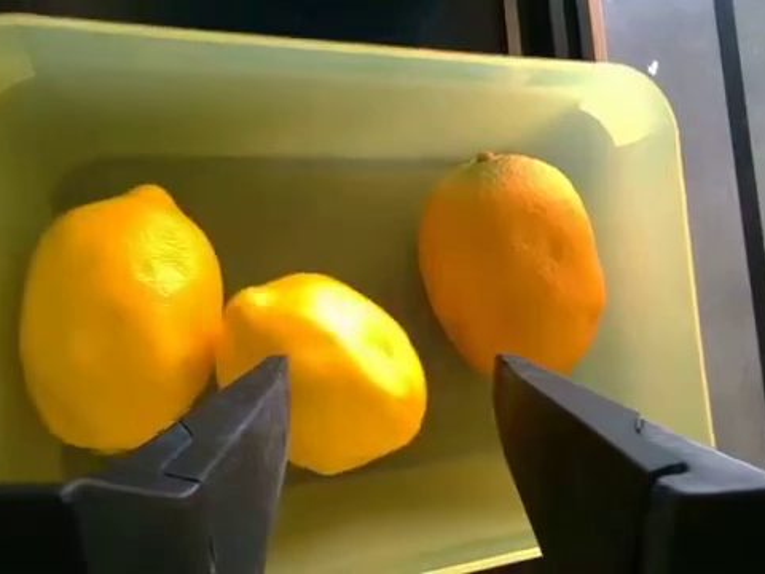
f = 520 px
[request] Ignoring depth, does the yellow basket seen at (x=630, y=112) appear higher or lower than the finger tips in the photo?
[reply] Higher.
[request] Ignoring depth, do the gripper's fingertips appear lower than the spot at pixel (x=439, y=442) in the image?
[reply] No.
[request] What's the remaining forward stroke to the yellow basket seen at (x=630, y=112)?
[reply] 6.6 centimetres.
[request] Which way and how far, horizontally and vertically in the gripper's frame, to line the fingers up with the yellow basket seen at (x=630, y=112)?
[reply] 7.2 centimetres right / 5.1 centimetres up.
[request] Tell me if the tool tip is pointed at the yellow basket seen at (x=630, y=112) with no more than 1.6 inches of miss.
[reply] No.
